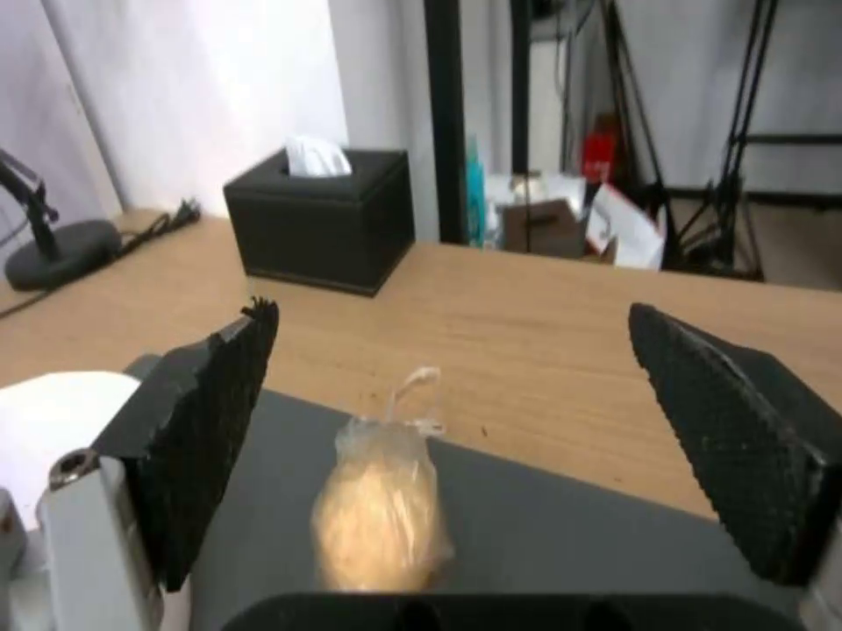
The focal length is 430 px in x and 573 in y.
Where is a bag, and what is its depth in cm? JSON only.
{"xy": [378, 509], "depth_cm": 23.5}
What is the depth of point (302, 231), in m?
0.48
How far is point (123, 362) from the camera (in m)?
0.46
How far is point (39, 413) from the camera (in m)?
0.28
